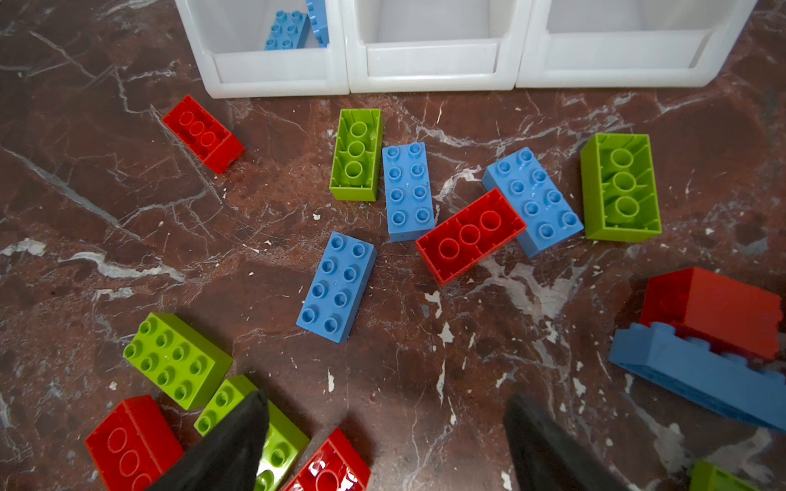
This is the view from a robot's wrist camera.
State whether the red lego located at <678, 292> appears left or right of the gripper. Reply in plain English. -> Measured against the claw, the red lego located at <678, 292> lies right.
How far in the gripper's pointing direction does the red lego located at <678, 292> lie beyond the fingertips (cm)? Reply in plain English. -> Projected onto the approach axis, the distance from the fingertips to the red lego located at <678, 292> comes to 6.3 cm.
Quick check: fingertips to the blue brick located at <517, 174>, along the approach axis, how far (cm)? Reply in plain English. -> In the pointing direction, the distance still to close between the jaws and the blue brick located at <517, 174> is 12.6 cm.
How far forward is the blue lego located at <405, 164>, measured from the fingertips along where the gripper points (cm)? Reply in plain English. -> The forward distance from the fingertips along the gripper's pointing direction to the blue lego located at <405, 164> is 14.3 cm.
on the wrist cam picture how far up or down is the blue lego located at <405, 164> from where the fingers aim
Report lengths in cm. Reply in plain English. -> Relative to where the jaws point in the wrist view, the blue lego located at <405, 164> is 4.7 cm up.
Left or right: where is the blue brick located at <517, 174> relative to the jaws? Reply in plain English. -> The side of the gripper that the blue brick located at <517, 174> is on is the right.
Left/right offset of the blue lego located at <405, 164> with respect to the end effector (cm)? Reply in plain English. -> Centering the tool tip on the blue lego located at <405, 164> calls for a sideways translation of 1.9 cm to the right.
